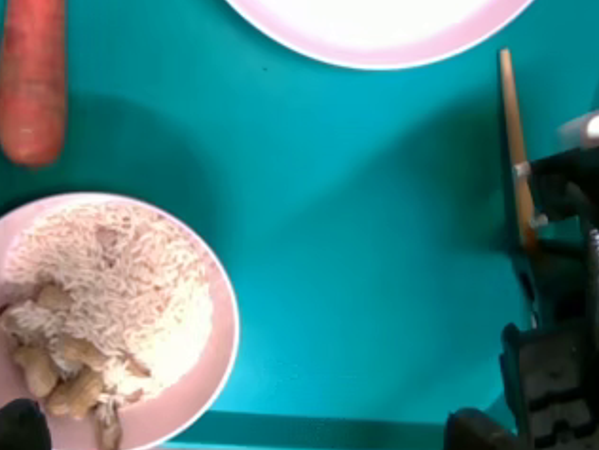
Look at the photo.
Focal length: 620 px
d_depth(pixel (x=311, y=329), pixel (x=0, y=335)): 5.4 cm
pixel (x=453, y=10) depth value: 28.6 cm
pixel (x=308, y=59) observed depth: 28.2 cm
